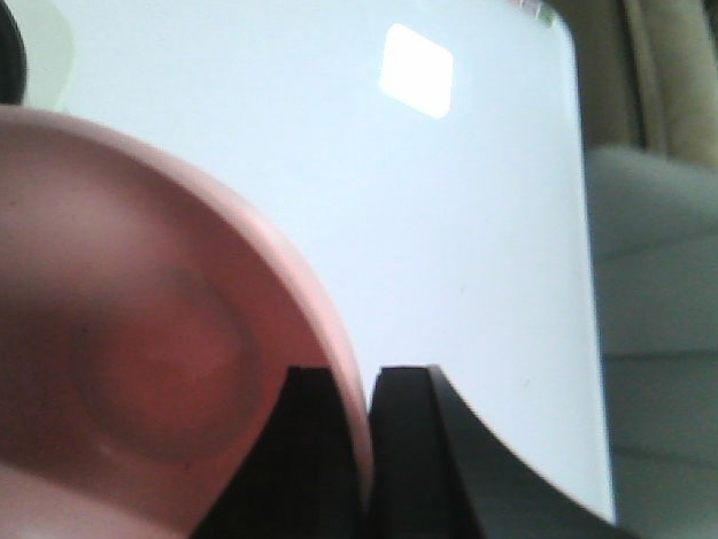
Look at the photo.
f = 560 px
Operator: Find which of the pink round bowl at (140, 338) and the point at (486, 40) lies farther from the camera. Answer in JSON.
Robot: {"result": "point at (486, 40)"}
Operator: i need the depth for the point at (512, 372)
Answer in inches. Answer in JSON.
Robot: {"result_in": 20.5}
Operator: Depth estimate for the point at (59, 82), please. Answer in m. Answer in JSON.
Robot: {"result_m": 0.317}
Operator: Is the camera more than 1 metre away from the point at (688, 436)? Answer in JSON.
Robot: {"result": false}
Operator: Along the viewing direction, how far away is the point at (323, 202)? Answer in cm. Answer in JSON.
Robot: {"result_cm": 46.1}
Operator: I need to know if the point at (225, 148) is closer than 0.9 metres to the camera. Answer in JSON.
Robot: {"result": true}
